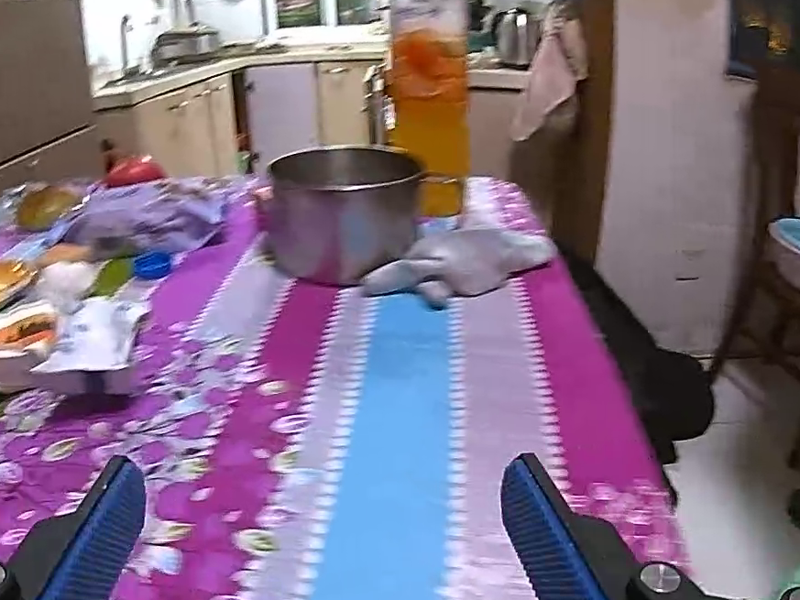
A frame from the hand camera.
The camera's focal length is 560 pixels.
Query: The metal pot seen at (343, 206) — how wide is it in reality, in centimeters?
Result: 12.9 centimeters
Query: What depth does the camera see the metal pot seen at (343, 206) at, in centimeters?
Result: 43.2 centimeters
